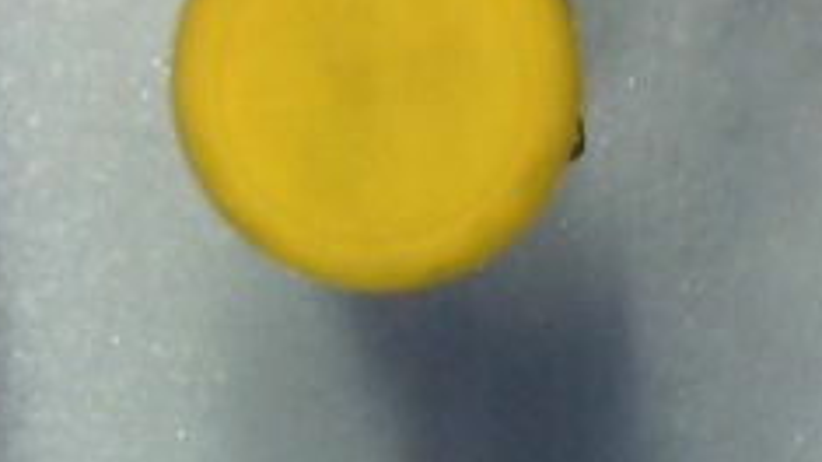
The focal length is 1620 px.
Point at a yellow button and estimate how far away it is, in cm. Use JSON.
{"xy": [372, 43], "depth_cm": 14.8}
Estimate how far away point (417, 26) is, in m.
0.15
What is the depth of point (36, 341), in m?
0.23
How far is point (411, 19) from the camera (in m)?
0.15
